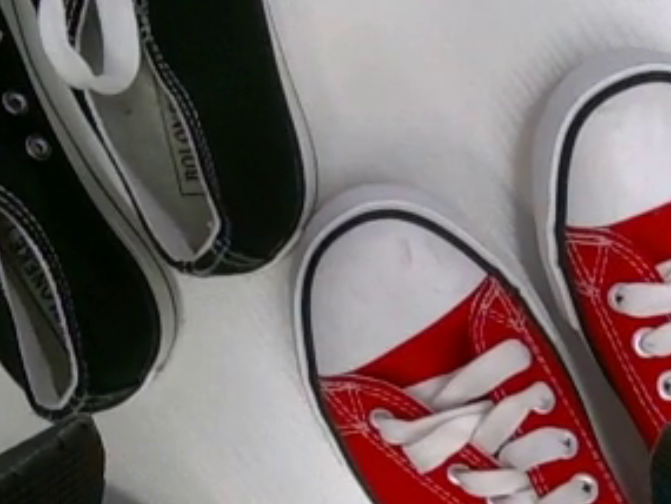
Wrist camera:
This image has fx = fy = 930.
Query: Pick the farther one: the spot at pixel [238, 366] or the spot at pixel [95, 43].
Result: spot at pixel [238, 366]
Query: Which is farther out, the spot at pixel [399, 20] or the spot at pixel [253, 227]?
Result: spot at pixel [399, 20]
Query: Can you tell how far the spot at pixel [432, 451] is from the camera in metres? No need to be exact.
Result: 0.30
